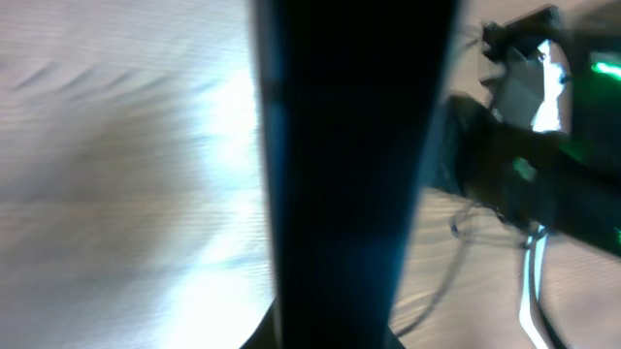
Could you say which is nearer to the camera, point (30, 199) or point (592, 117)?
point (592, 117)

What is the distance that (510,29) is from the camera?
20.3 cm

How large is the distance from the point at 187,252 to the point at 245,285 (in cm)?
7.5

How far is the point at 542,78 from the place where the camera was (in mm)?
211

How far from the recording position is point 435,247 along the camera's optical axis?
1.539 ft

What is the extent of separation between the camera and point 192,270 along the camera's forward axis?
1.093 feet

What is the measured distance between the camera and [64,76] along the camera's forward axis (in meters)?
0.276

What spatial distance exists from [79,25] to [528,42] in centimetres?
35.7

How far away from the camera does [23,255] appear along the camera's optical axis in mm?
275

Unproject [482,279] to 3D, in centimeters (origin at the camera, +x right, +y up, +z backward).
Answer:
(28.3, -17.3, -51.8)

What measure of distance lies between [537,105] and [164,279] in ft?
1.192

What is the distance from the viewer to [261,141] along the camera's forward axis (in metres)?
0.351

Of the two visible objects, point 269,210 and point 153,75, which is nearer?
point 153,75

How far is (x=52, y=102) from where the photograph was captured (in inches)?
10.81

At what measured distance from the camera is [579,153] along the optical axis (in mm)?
154

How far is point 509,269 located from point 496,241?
0.066m

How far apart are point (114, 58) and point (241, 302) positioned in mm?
282

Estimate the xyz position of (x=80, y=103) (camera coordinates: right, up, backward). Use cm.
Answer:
(-20.9, 6.5, -28.2)

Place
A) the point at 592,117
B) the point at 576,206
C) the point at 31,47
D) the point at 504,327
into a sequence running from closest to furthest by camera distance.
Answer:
the point at 592,117
the point at 576,206
the point at 31,47
the point at 504,327

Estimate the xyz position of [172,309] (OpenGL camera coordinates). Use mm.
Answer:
(-146, -141, -328)

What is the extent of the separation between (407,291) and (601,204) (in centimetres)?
34.2

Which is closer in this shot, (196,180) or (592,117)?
(592,117)

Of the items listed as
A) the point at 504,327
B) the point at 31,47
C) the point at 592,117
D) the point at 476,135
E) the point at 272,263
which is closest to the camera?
the point at 592,117
